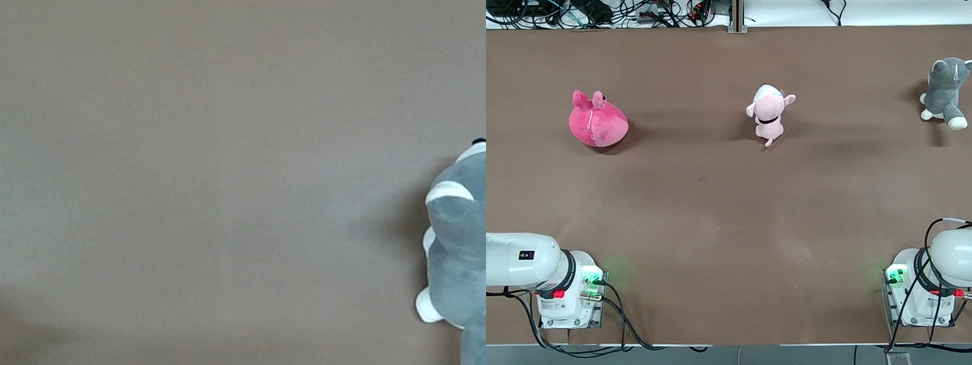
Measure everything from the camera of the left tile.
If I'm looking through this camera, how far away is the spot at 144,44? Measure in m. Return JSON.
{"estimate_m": 0.691}
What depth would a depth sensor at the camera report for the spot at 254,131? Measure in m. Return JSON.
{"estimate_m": 0.659}
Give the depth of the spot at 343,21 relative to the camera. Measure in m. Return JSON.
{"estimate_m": 0.659}
